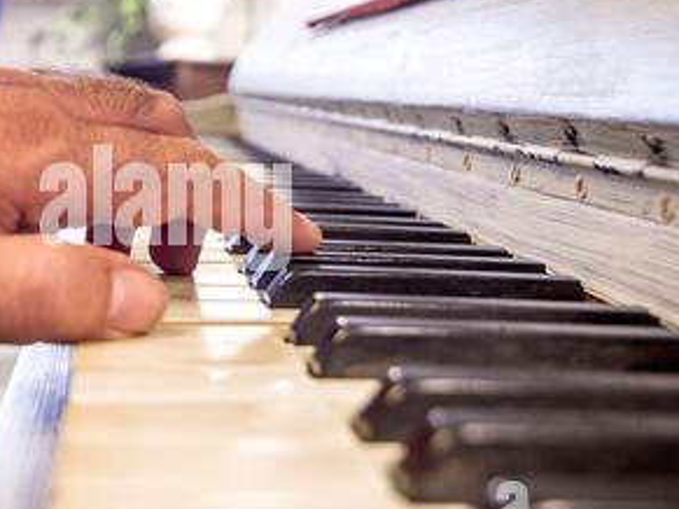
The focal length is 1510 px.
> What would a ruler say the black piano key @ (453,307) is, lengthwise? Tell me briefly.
Estimated 90 millimeters.
